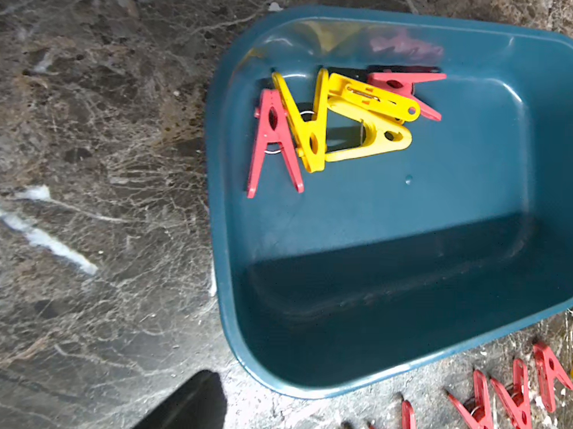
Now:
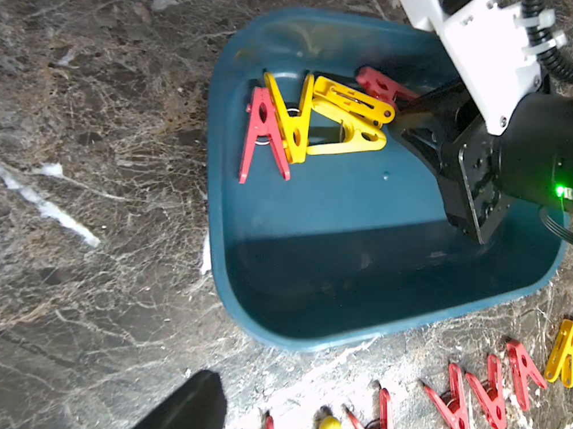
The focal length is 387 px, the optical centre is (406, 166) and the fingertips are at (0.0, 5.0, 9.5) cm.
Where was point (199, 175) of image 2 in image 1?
[202, 188]
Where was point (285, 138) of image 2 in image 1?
[299, 145]
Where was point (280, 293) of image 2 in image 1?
[298, 316]
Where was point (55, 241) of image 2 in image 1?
[48, 271]
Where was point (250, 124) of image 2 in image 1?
[259, 131]
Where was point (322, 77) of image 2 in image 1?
[337, 74]
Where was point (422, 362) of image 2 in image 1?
[446, 371]
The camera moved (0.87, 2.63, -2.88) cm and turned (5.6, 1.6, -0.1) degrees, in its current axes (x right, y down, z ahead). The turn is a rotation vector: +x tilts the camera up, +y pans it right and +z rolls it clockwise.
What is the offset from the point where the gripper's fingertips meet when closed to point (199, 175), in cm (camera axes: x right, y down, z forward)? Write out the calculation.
In image 1: (202, 188)
Lens distortion: small
Corrected for the turn = (202, 188) rotated by (-5.6, -1.6, 0.1) degrees = (186, 227)
Disparity in y = 227 - 175 = 52 px
Pixels from centre = 227 - 166 = 61 px
Depth = (focal length · move down - pixels from centre · move ahead) / disparity = (387 · 2.63 - 61 · (-2.88)) / 52 = (1017.81 - (-175.68)) / 52 = 1193.49 / 52 = 23.0 cm
Right of the camera = (x - centre x) · depth / focal length = (199 - 406) · 23.0 / 387 = -12.3 cm
Down from the camera = (y - centre y) · depth / focal length = (175 - 166) · 23.0 / 387 = 0.5 cm
Offset = (right, down, depth) - fingertips = (-12.3, 0.5, 23.0) - (0.0, 5.0, 9.5) = (-12.3, -4.5, 13.5) cm
Between the fingers? no
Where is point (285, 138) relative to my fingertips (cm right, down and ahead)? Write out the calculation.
In image 1: (299, 145)
Lens distortion: small
Corrected for the turn = (299, 145) rotated by (-5.6, -1.6, 0.1) degrees = (287, 183)
Disparity in y = 183 - 138 = 45 px
Pixels from centre = 183 - 166 = 17 px
Depth = (focal length · move down - pixels from centre · move ahead) / disparity = (387 · 2.63 - 17 · (-2.88)) / 45 = (1017.81 - (-48.96)) / 45 = 1066.77 / 45 = 23.7 cm
Right of the camera = (x - centre x) · depth / focal length = (285 - 406) · 23.7 / 387 = -7.4 cm
Down from the camera = (y - centre y) · depth / focal length = (138 - 166) · 23.7 / 387 = -1.7 cm
Offset = (right, down, depth) - fingertips = (-7.4, -1.7, 23.7) - (0.0, 5.0, 9.5) = (-7.4, -6.7, 14.2) cm
Between the fingers? no
